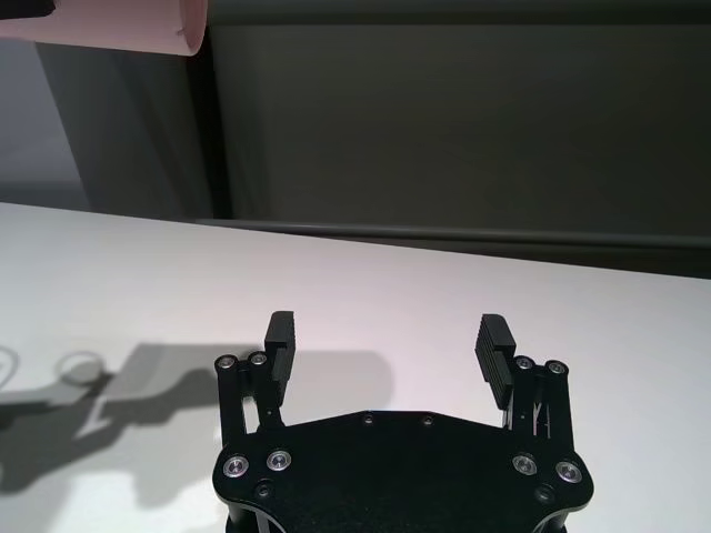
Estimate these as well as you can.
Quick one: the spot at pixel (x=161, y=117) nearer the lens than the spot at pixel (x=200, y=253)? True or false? False
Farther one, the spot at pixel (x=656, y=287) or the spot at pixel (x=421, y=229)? spot at pixel (x=421, y=229)
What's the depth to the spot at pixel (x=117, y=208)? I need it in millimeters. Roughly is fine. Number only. 693
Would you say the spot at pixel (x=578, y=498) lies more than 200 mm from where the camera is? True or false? False
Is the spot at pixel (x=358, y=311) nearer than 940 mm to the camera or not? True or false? True
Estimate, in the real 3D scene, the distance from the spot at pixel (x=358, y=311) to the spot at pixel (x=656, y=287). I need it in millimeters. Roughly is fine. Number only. 283
